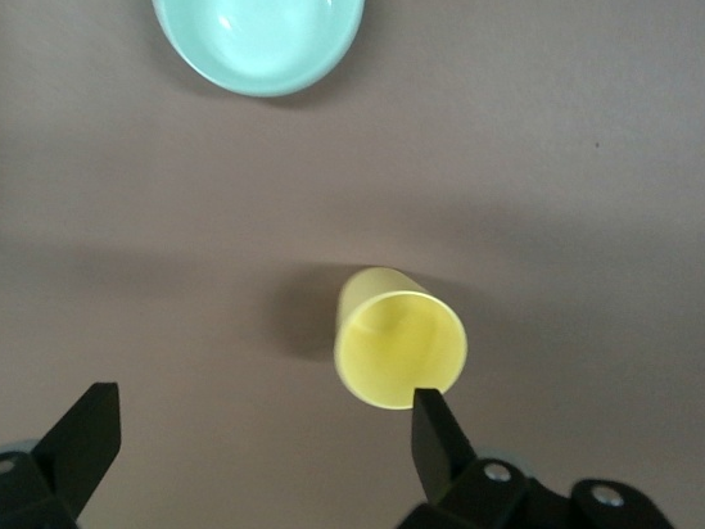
Measure the sideways offset of the bowl at (258, 0) from the jaws. Measure in cm. About 1.6 cm to the left, I think.
Up or down in the image to point at the bowl at (258, 0)? Up, in its own frame.
How much further along its pointing direction must the tool tip go to reach the level of the bowl at (258, 0)? Measure in cm. That'd be 17.8 cm.
